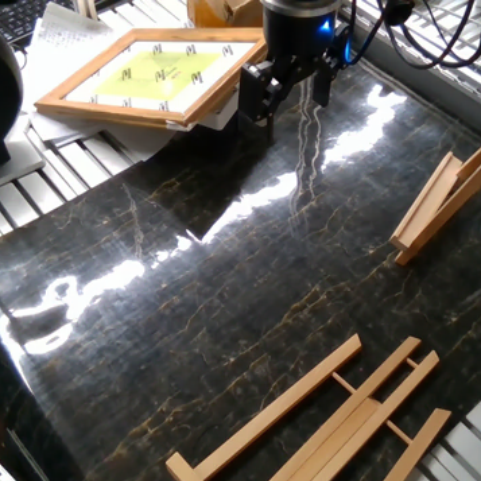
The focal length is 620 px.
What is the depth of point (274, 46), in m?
0.641
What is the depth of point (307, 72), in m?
0.692
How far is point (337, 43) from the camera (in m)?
0.700
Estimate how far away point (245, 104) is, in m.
0.679
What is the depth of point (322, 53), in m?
0.688
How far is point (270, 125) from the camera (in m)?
0.707
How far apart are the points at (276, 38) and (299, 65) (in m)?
0.042
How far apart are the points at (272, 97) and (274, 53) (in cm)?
5.0
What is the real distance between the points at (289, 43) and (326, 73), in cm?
9.2
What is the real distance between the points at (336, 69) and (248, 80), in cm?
13.3
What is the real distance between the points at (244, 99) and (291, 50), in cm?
7.6
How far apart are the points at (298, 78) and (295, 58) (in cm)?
3.0
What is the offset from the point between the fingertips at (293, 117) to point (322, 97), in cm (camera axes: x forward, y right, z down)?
0.5, 3.6, -2.5
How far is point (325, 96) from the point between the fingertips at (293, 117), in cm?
4.7
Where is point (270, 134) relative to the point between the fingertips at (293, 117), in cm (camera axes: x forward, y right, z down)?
-3.2, -2.7, 2.5
